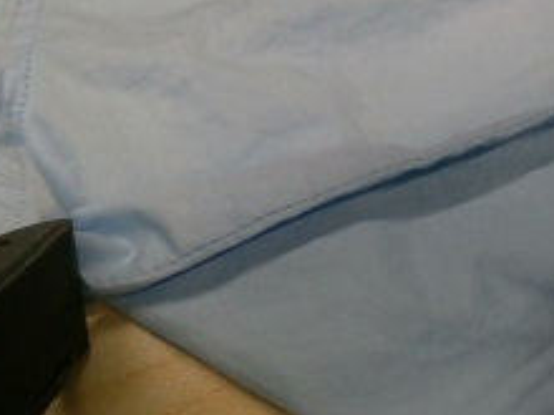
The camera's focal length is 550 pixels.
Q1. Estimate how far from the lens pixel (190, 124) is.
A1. 11.3 centimeters

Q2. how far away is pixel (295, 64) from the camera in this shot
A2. 11.9 centimeters

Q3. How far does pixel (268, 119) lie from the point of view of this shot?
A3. 11.3 centimeters

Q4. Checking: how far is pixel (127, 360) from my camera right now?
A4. 8.7 centimeters

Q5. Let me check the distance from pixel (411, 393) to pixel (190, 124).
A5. 6.7 centimeters

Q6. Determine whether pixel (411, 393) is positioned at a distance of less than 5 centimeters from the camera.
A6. no

